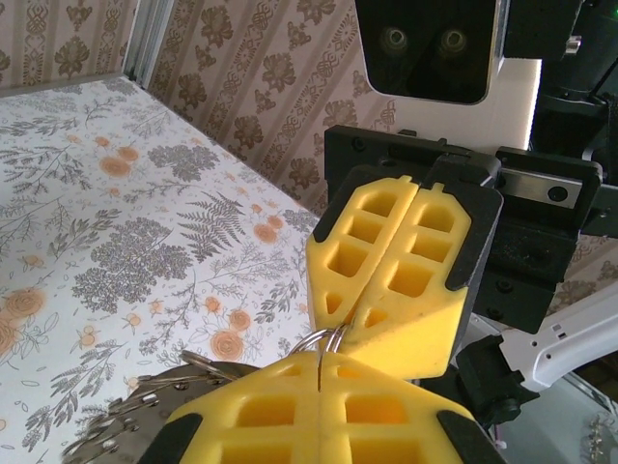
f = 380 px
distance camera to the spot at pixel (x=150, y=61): 750 mm
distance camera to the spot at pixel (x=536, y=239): 139 mm
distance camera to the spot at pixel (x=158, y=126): 657 mm
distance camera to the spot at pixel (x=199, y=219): 552 mm
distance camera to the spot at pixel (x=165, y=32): 723 mm
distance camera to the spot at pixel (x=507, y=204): 145 mm
